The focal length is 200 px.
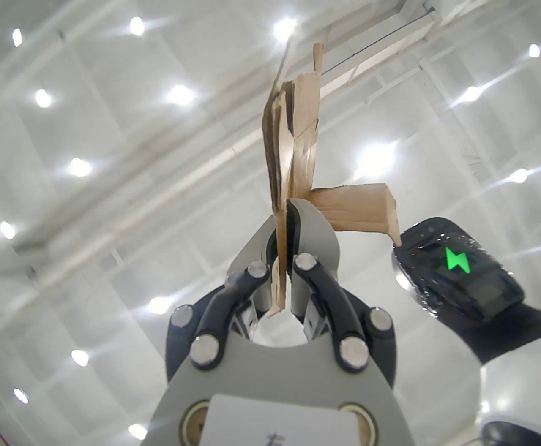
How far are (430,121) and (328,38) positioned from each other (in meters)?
2.428

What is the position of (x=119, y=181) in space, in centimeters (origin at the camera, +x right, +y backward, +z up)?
(-309.8, -381.6, 66.5)

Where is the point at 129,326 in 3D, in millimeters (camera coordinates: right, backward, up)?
(-2964, -3832, -2202)

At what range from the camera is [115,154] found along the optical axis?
350.5 centimetres

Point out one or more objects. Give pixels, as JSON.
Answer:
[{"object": "carton", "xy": [291, 139]}]

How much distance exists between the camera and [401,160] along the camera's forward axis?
3.894m

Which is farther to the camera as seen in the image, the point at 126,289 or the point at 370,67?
the point at 126,289

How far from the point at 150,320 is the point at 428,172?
6167 mm

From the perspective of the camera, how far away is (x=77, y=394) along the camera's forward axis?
139.65 inches

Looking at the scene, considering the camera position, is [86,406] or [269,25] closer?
[269,25]

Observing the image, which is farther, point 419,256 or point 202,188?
point 202,188

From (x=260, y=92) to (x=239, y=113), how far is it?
528 mm

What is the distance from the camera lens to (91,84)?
2939 mm

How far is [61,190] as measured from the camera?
354.6 centimetres

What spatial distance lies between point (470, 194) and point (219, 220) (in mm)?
4727

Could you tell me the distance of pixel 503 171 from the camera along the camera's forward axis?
11.494ft

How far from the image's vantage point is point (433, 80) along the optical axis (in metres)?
3.718

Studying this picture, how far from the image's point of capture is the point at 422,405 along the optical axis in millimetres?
3647
